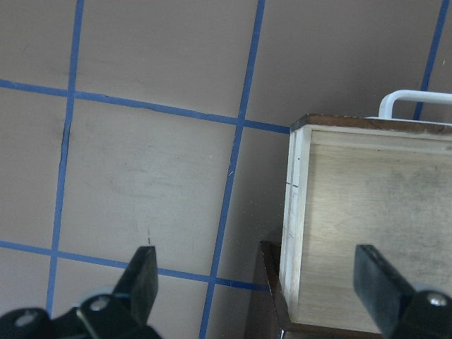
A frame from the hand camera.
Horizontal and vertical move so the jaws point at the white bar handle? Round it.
Right 0.17m / up 0.08m
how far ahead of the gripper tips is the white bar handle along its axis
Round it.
~0.23m
